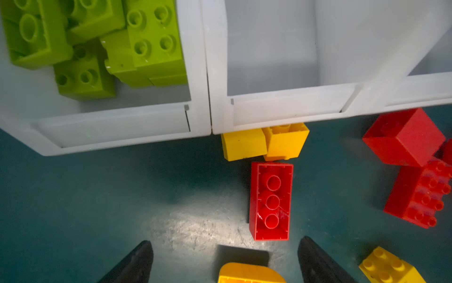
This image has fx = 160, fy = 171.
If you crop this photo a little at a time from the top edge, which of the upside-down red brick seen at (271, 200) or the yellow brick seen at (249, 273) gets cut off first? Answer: the upside-down red brick
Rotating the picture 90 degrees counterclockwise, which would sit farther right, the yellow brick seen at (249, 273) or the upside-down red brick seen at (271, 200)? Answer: the yellow brick
